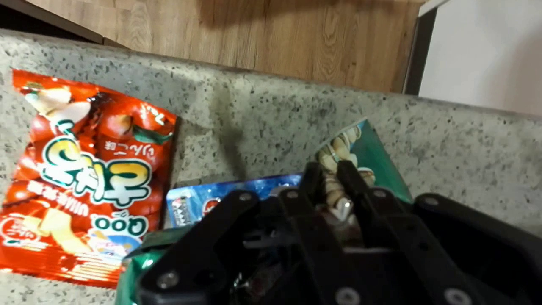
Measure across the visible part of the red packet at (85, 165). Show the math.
Physical size ≈ 13.5 cm
Opposite edges: (71, 281), (95, 85)
Apparent size = √((95 − 71)² + (281 − 85)²) = 197 px
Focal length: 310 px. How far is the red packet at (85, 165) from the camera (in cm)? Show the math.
Depth = focal length × physical size / apparent size = 310 × 13.5 / 197 = 21.2 cm
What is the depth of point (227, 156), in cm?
21.4
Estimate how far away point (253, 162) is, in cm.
21.5
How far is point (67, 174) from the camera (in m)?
0.202
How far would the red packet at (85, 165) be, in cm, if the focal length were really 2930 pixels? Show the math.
Depth = focal length × physical size / apparent size = 2930 × 13.5 / 197 = 200.8 cm
